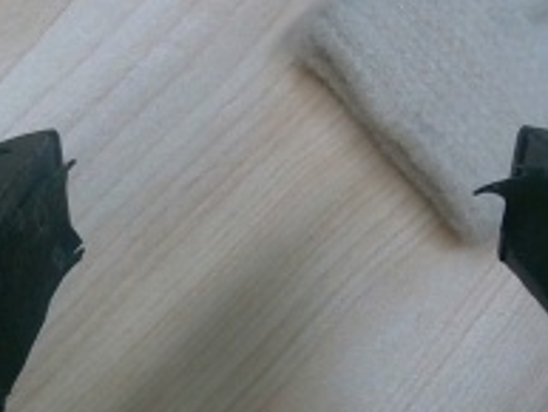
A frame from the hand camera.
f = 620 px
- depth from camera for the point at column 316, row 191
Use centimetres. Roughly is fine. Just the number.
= 16
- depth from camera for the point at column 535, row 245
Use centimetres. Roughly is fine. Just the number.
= 10
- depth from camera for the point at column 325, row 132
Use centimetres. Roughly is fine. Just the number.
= 17
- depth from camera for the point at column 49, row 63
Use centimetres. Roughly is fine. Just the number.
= 16
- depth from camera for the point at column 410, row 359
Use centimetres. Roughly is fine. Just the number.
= 15
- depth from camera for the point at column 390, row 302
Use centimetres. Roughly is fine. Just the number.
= 15
